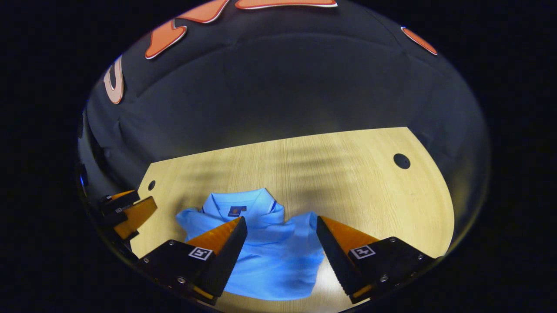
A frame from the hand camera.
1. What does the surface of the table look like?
It has a pale, yellowish wood grain.
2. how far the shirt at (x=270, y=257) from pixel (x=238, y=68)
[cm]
It's about 38.2 cm.
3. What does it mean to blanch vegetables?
Boil them briefly, then cool them in ice water.
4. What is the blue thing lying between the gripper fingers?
It is a shirt with a collar.
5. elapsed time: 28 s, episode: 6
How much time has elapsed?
28 seconds
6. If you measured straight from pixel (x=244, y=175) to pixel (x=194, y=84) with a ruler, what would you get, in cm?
I get 26.7 cm.
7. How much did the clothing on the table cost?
Can't tell from the photo.
